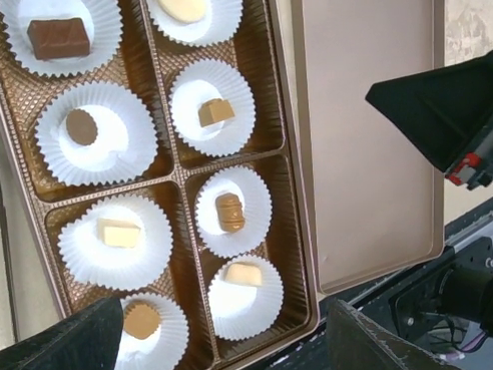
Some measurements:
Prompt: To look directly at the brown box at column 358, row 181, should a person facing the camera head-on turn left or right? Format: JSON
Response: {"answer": "left"}

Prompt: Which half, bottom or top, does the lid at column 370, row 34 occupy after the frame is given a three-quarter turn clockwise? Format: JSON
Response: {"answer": "top"}

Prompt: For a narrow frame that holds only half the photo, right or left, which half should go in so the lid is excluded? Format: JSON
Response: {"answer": "left"}

